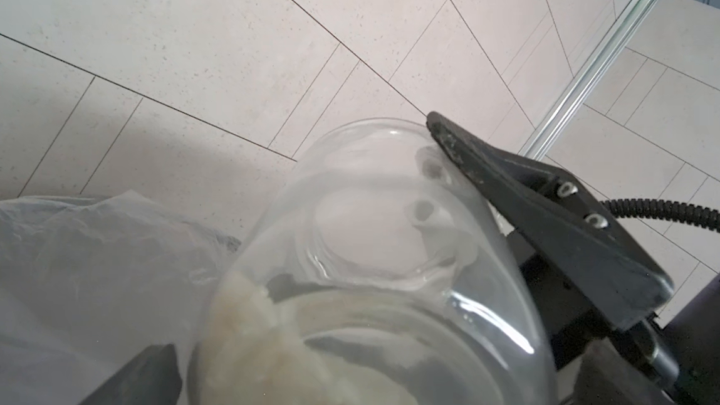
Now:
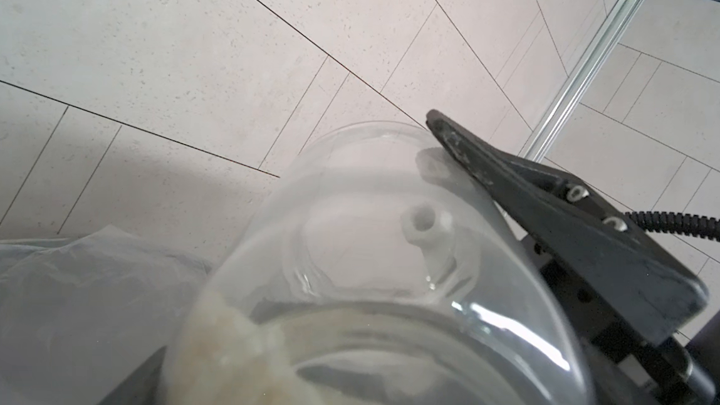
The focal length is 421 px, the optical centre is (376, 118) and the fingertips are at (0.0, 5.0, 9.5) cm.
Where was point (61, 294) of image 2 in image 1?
[89, 248]
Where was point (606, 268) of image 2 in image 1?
[582, 262]
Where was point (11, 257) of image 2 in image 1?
[46, 211]
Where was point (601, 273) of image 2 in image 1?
[578, 266]
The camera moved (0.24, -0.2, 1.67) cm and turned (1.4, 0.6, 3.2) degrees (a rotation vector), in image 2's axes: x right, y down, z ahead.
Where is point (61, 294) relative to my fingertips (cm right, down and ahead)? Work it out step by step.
Match in image 1: (89, 248)
Lens distortion: small
Corrected for the turn = (89, 248) rotated by (-1.4, -0.6, -3.2) degrees = (88, 277)
Disparity in x = 88 - 61 = 27 px
Pixels from centre = 88 - 376 = -288 px
Depth = (focal length · move right - pixels from centre · move ahead) / disparity = (421 · 0.24 - (-288) · 1.67) / 27 = (101.04 - (-480.96)) / 27 = 582 / 27 = 21.6 cm
Right of the camera ≈ -16.2 cm
Down from the camera ≈ 8.4 cm
Offset = (right, down, depth) - fingertips = (-16.2, 8.4, 21.6) - (0.0, 5.0, 9.5) = (-16.2, 3.4, 12.1) cm
Between the fingers? no
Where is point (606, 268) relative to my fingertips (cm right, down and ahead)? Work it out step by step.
Match in image 1: (582, 262)
Lens distortion: small
Corrected for the turn = (582, 262) rotated by (-1.4, -0.6, -3.2) degrees = (586, 261)
Disparity in x = 586 - 606 = -20 px
Pixels from centre = 586 - 376 = 210 px
Depth = (focal length · move right - pixels from centre · move ahead) / disparity = (421 · 0.24 - 210 · 1.67) / (-20) = (101.04 - 350.7) / (-20) = -249.66 / (-20) = 12.5 cm
Right of the camera ≈ 6.9 cm
Down from the camera ≈ 4.2 cm
Offset = (right, down, depth) - fingertips = (6.9, 4.2, 12.5) - (0.0, 5.0, 9.5) = (6.9, -0.8, 3.0) cm
Between the fingers? no
